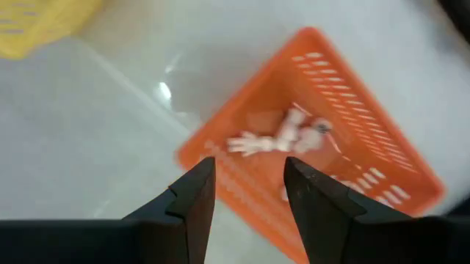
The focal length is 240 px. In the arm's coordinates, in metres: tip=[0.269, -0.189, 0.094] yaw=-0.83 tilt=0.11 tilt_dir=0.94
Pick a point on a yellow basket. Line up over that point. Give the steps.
Yellow basket: pixel (38, 21)
Where the gripper would land: (248, 125)
Offset right in the picture ≈ -0.113 m
Offset up in the picture ≈ 0.068 m
Picture right, in the arm's axes = (cos(yaw), sin(yaw)) = (cos(-0.83), sin(-0.83)) = (0.675, -0.738)
Picture up, in the arm's axes = (-sin(yaw), cos(yaw)) = (0.738, 0.675)
Move = offset right · picture right + offset up · picture up = -0.113 · (0.675, -0.738) + 0.068 · (0.738, 0.675) = (-0.026, 0.129) m
Target = tip + move = (0.269, -0.189) + (-0.026, 0.129) = (0.243, -0.060) m
Length of the move = √((-0.026)² + 0.129²) = 0.132 m
Already lined up (within 0.02 m)? 0.132 ≥ 0.02, so no
